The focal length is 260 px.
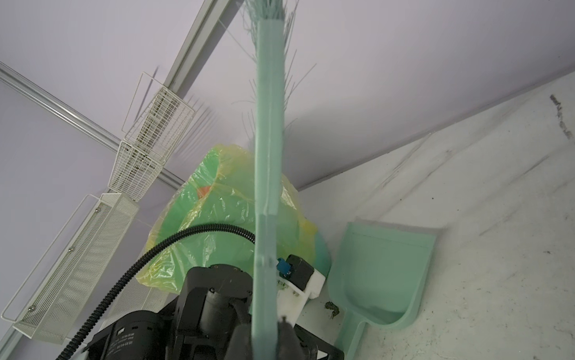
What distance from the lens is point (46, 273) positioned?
61.0 cm

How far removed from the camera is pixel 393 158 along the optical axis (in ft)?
1.68

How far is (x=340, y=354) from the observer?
35.0cm

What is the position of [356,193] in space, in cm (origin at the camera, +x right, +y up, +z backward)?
(13.2, -2.6, -53.3)

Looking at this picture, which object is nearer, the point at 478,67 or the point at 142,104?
the point at 478,67

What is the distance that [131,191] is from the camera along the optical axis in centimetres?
63.7

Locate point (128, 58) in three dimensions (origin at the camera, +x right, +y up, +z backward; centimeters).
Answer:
(-33.0, 23.5, -52.3)

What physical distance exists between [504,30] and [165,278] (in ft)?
1.77

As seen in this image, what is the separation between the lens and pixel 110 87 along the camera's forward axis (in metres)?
0.60

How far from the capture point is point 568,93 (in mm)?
354

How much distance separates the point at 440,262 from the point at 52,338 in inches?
30.02

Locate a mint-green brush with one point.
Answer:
[268, 162]

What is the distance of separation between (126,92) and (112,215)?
0.948 ft

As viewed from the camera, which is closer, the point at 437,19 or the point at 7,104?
the point at 437,19

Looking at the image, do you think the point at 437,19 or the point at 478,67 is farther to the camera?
the point at 478,67

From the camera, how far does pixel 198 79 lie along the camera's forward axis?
530 millimetres

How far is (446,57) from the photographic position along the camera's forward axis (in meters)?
0.41

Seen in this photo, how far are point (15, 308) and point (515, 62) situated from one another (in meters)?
1.07
